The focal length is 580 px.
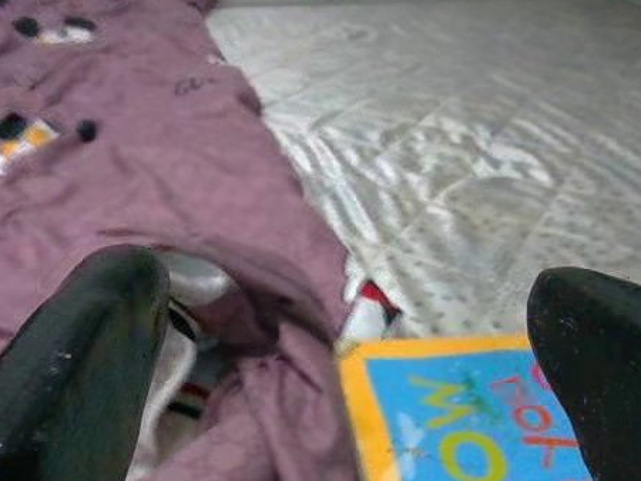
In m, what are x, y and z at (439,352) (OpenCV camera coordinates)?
(0.067, 0.063, 0.327)

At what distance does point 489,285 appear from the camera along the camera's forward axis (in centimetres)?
42.4

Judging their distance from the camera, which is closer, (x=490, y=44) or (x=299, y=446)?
(x=299, y=446)

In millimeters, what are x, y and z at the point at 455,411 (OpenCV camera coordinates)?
(68, 87, 292)

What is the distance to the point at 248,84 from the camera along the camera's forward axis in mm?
746

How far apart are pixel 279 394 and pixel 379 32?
97.0 cm

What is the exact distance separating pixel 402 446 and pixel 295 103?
56.1 cm

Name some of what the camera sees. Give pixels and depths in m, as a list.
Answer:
- book [496,476]: 0.263 m

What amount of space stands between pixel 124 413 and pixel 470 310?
345 millimetres

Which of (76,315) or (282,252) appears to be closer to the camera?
(76,315)

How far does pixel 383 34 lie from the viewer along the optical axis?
1.092m

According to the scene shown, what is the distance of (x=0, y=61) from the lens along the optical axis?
2.618 feet

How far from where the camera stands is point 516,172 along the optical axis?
58.6 cm

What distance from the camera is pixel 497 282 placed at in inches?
16.84

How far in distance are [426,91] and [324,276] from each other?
501 millimetres

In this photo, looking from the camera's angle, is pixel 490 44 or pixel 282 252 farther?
pixel 490 44

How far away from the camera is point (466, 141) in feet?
2.151

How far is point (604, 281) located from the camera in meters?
0.086
